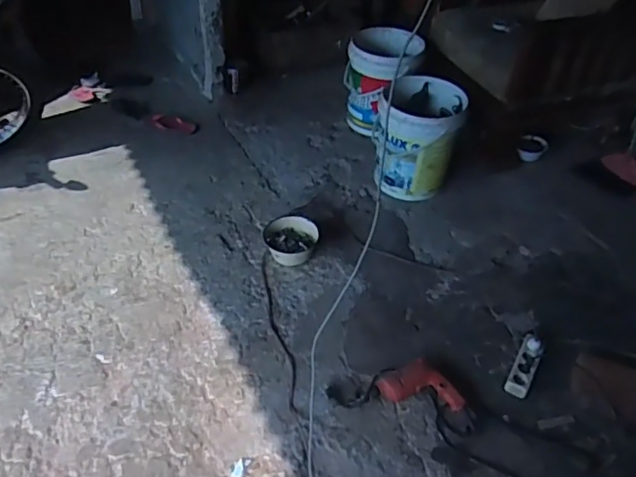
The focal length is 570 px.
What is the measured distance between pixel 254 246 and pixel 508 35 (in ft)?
4.184

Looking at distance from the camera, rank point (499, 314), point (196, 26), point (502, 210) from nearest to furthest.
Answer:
point (499, 314) → point (502, 210) → point (196, 26)

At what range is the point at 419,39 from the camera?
2.308 m

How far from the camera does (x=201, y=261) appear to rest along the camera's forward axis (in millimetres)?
1880

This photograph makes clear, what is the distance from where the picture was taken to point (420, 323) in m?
1.738

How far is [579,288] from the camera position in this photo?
1.894 metres

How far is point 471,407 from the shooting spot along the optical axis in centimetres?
149.3

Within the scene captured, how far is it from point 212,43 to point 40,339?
1439 mm

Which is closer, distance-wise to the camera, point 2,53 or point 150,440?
point 150,440

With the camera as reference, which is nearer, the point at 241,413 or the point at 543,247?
the point at 241,413

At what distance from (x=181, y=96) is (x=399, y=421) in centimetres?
178.5

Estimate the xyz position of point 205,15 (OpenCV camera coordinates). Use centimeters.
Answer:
(-47.2, -93.6, 238.4)

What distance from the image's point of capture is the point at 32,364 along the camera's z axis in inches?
61.62

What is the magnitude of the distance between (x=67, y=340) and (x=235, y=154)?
1021 mm

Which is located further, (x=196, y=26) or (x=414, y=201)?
(x=196, y=26)

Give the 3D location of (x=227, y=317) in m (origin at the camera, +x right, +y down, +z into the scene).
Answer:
(-0.276, 0.240, 1.733)

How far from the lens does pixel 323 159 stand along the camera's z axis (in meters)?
2.339

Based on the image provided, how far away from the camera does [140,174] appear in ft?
7.216

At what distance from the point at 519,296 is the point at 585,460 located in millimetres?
551

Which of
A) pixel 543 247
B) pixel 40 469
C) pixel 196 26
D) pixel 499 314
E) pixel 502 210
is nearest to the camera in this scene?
pixel 40 469

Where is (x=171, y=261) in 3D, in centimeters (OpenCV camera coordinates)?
(-48.5, 7.6, 187.5)

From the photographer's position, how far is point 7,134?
2.188 meters

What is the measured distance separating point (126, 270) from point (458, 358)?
42.14 inches
